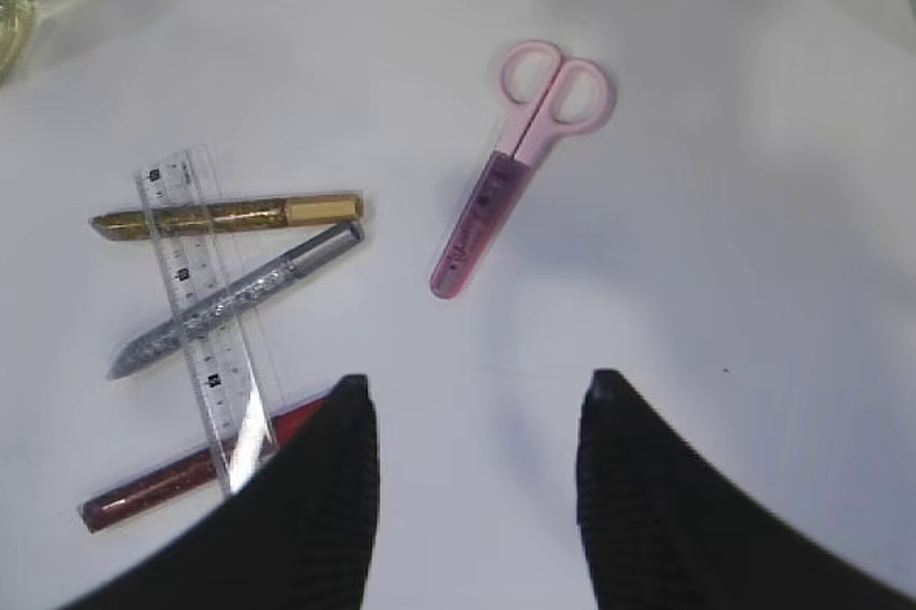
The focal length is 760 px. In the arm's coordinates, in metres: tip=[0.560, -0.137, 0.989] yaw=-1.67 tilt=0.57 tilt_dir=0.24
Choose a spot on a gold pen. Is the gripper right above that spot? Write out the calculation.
Gold pen: at (320, 209)
Going straight down, the gripper lands at: (566, 344)
Gap right in the picture ≈ -0.107 m
Gap up in the picture ≈ 0.060 m
Picture right, in the arm's axes = (cos(yaw), sin(yaw)) = (cos(-1.67), sin(-1.67)) = (-0.099, -0.995)
Picture up, in the arm's axes = (-sin(yaw), cos(yaw)) = (0.995, -0.099)
Move = gap right · picture right + gap up · picture up = -0.107 · (-0.099, -0.995) + 0.060 · (0.995, -0.099) = (0.070, 0.101) m
Target = tip + move = (0.560, -0.137) + (0.070, 0.101) = (0.630, -0.036) m
Distance to move = √(0.070² + 0.101²) = 0.123 m
Lined up (within 0.02 m)? 0.123 ≥ 0.02, so no
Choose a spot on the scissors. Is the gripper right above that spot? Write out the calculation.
Scissors: at (533, 121)
Going straight down, the gripper lands at: (566, 344)
Gap right in the picture ≈ -0.013 m
Gap up in the picture ≈ 0.097 m
Picture right, in the arm's axes = (cos(yaw), sin(yaw)) = (cos(-1.67), sin(-1.67)) = (-0.099, -0.995)
Picture up, in the arm's axes = (-sin(yaw), cos(yaw)) = (0.995, -0.099)
Move = gap right · picture right + gap up · picture up = -0.013 · (-0.099, -0.995) + 0.097 · (0.995, -0.099) = (0.098, 0.003) m
Target = tip + move = (0.560, -0.137) + (0.098, 0.003) = (0.658, -0.134) m
Distance to move = √(0.098² + 0.003²) = 0.098 m
Lined up (within 0.02 m)? 0.098 ≥ 0.02, so no
